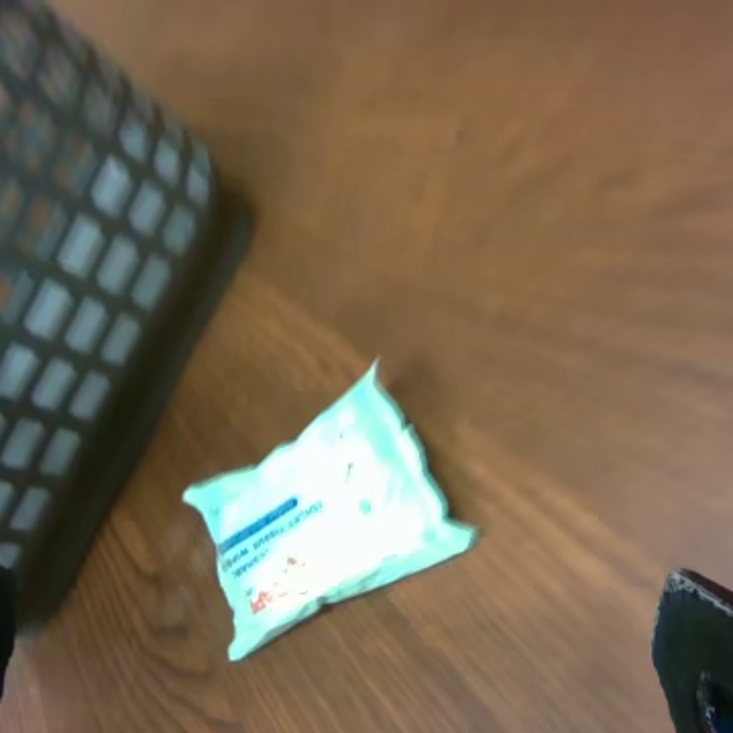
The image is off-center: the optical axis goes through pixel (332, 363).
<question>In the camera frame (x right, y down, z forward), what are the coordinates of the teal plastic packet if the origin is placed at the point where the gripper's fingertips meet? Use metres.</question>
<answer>[0.000, 0.029, 0.164]</answer>
